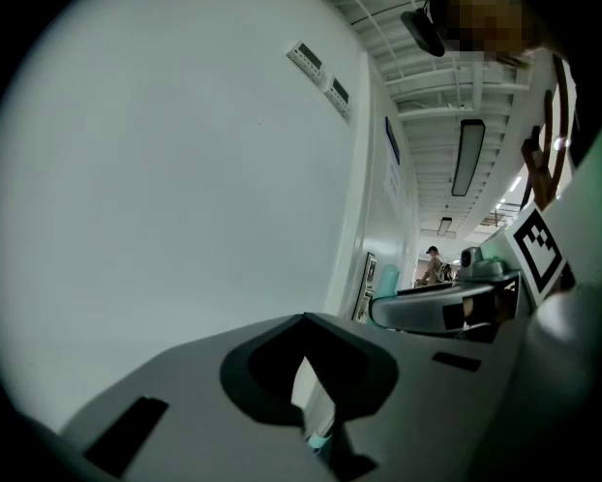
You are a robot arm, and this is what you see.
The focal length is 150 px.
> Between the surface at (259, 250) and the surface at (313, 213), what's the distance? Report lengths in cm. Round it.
The distance is about 11 cm.
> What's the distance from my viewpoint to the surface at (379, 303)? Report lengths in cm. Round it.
12 cm from the camera.
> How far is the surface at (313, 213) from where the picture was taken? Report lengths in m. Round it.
Looks like 0.24 m.
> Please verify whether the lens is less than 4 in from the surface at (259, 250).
no
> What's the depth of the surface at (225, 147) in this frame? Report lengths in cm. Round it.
Its depth is about 13 cm.
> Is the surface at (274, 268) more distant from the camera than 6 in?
yes
